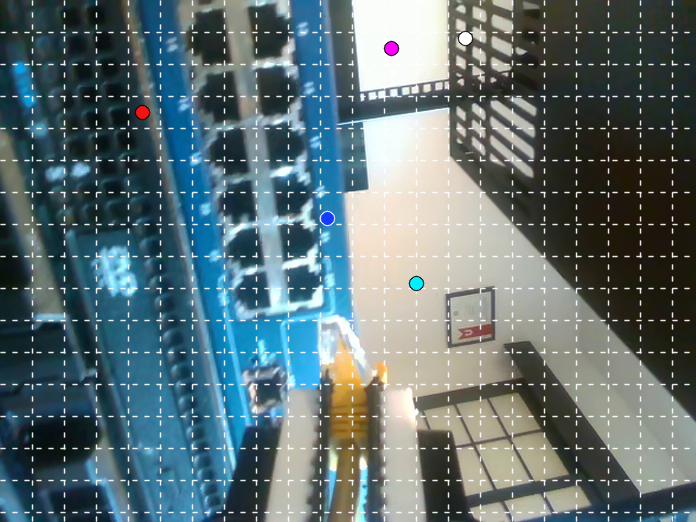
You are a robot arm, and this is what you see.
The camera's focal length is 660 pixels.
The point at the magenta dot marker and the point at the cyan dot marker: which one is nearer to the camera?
point at the magenta dot marker

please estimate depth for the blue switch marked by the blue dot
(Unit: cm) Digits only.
18

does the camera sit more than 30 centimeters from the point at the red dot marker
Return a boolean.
false

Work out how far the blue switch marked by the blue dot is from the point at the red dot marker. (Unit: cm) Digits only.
6

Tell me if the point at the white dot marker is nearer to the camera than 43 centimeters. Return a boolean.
false

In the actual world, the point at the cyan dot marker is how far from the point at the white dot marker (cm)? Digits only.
294

